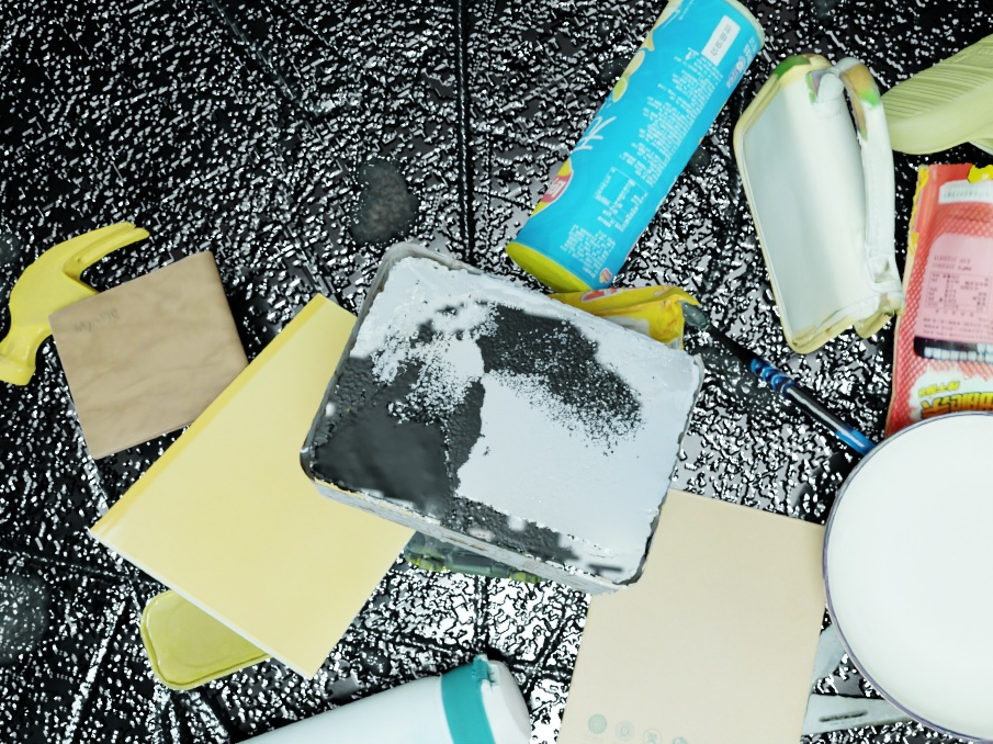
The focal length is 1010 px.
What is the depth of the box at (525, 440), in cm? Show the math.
Edge pixels: (341, 355), (670, 483)
True span ≈ 19.8 cm
Span in the image = √((670 - 341)² + (483 - 355)²) = 353 px
Depth = focal length · true span / span in the image = 1010 · 19.8 / 353 = 56.7 cm
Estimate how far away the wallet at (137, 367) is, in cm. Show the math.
Edge pixels: (69, 388), (235, 324)
True span ≈ 11.2 cm
Span in the image = √((235 - 69)² + (388 - 324)²) = 178 px
Depth = focal length · true span / span in the image = 1010 · 11.2 / 178 = 63.6 cm
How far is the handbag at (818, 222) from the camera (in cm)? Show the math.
Edge pixels: (793, 56), (863, 337)
True span ≈ 17.2 cm
Span in the image = √((863 - 793)² + (337 - 56)²) = 290 px
Depth = focal length · true span / span in the image = 1010 · 17.2 / 290 = 59.9 cm
